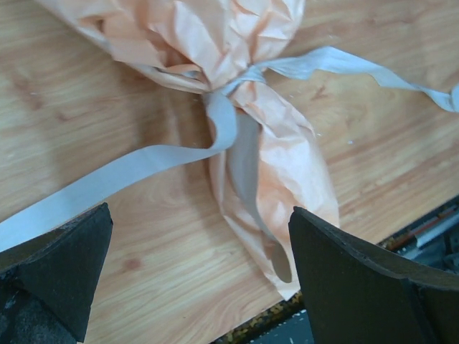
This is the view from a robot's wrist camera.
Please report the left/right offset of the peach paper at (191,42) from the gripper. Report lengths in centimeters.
left: 0.7

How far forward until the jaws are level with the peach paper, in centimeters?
12.4

